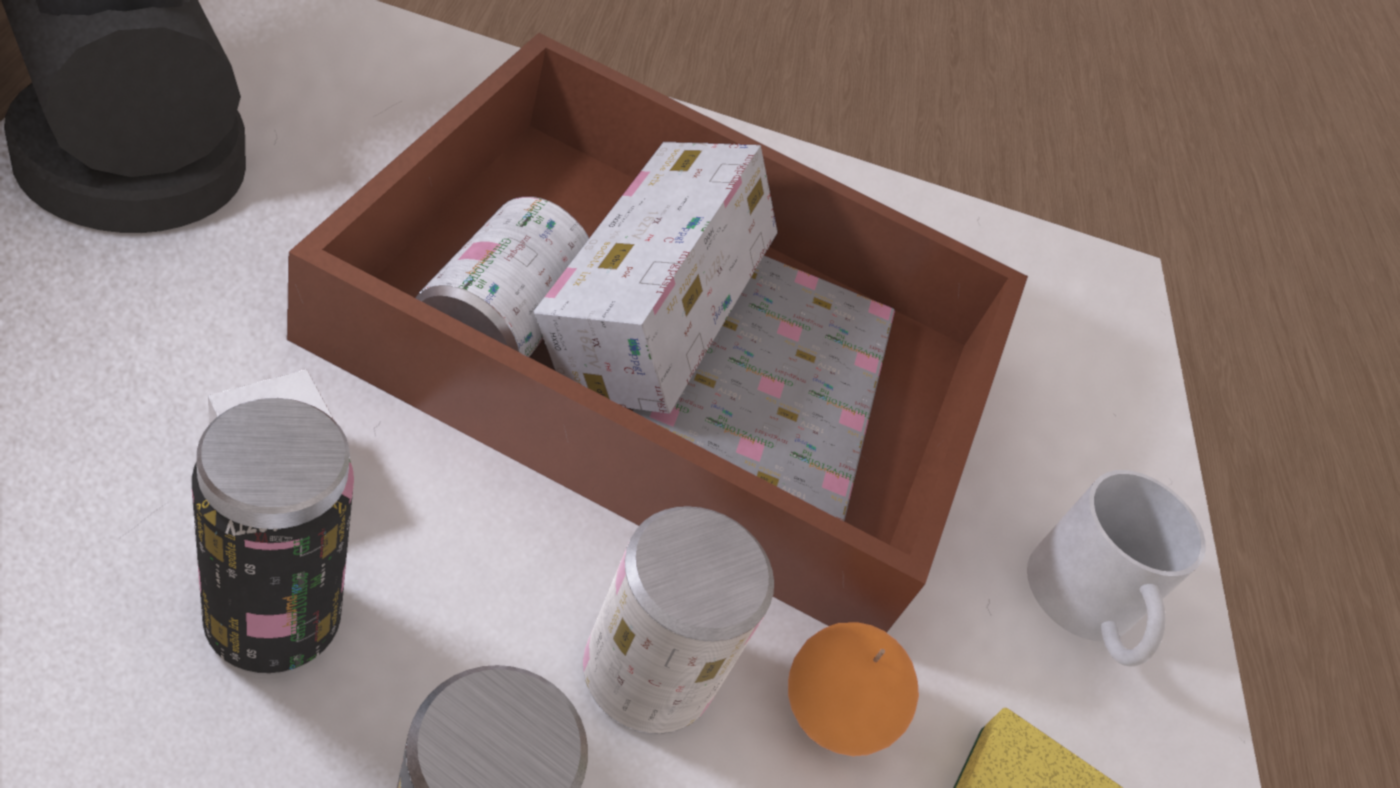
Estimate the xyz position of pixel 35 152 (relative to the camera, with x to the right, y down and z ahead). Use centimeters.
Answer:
(-40.3, -14.7, 71.0)

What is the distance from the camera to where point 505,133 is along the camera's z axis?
2.836ft

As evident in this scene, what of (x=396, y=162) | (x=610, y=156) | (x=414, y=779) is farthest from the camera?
(x=610, y=156)

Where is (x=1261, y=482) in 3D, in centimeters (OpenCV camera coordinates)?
(89.8, 14.1, 187.0)

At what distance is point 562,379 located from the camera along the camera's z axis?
65.5cm

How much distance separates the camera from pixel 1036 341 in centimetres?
91.3

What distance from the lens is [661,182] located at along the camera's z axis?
779 millimetres

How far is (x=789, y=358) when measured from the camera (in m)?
0.794

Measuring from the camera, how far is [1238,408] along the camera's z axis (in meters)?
1.977

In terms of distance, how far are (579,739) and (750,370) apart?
13.49 inches

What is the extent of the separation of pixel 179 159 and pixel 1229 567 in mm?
1546

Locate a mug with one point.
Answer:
(1105, 576)

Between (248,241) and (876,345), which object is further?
(876,345)

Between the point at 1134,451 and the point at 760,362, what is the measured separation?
0.297m

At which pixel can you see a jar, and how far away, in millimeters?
(272,532), 488 millimeters

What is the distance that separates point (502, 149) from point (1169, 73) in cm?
228.4

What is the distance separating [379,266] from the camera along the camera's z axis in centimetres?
76.1

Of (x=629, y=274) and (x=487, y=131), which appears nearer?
(x=629, y=274)

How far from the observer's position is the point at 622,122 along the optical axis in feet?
2.863
